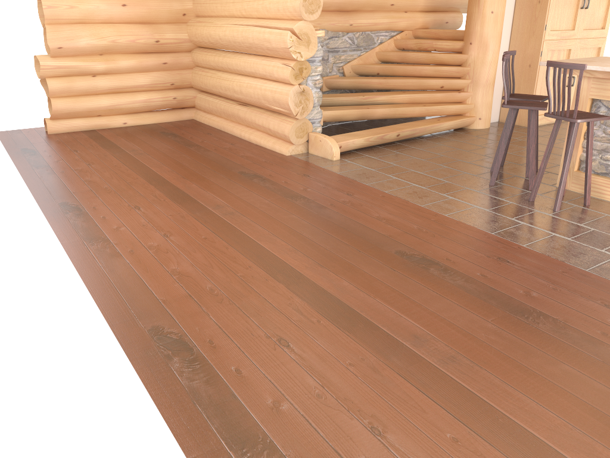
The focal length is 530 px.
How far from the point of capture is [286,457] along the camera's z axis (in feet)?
7.25

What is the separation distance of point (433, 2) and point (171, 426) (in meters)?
8.47

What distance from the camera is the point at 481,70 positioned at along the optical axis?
812 centimetres

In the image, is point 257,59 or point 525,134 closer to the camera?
point 257,59

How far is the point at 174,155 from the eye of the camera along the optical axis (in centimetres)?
683

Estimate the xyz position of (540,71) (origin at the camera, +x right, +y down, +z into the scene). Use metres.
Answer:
(3.64, -2.44, 8.19)

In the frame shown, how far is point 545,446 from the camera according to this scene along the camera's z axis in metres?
2.26

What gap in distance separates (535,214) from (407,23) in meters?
5.08

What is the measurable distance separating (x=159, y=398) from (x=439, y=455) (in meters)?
1.32

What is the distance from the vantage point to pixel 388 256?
4.03 meters

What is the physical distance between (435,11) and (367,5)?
1.62 meters

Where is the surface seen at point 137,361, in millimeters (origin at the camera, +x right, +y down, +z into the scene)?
(-891, 704, 2817)

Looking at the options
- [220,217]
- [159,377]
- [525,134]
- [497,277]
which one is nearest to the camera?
[159,377]

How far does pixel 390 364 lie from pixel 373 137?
15.3 feet

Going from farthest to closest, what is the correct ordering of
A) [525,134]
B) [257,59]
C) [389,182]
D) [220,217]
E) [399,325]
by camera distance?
[525,134] → [257,59] → [389,182] → [220,217] → [399,325]

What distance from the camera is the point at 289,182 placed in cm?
575

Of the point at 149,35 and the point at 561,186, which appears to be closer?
the point at 561,186

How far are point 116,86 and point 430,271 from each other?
21.2 ft

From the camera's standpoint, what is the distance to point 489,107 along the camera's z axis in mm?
8359

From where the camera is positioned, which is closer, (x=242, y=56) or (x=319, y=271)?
(x=319, y=271)

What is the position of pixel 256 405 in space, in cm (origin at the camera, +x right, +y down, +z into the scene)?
(-23, 83, 250)

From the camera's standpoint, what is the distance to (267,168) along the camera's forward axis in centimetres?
628

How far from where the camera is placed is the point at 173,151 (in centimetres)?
706
